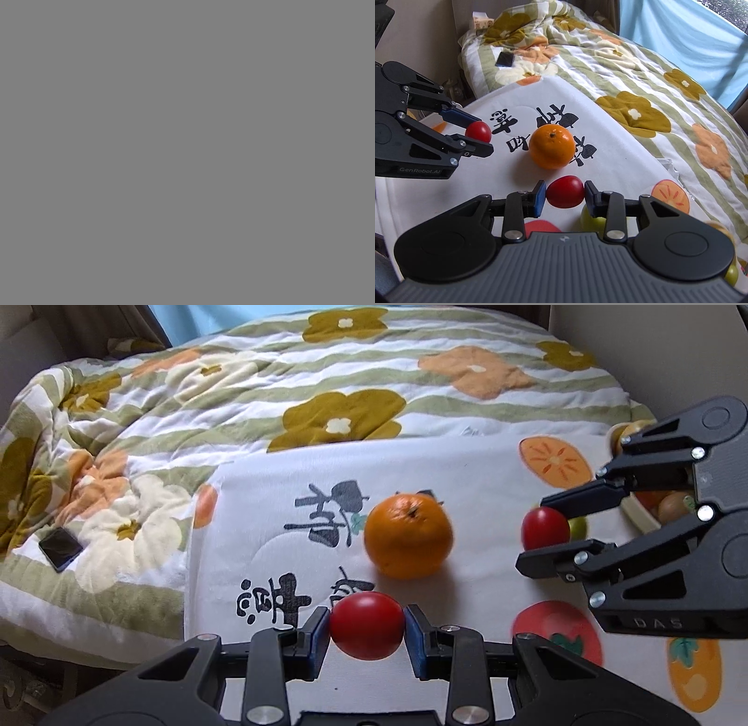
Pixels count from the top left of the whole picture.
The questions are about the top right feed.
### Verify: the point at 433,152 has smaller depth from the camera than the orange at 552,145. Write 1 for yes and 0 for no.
1

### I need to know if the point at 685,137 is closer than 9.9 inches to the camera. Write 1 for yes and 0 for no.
0

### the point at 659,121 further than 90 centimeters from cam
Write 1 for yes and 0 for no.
0

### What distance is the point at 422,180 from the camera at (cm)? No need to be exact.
20 centimeters

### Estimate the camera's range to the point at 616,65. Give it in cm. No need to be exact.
80 centimeters

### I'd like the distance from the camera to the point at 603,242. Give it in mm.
53 millimeters

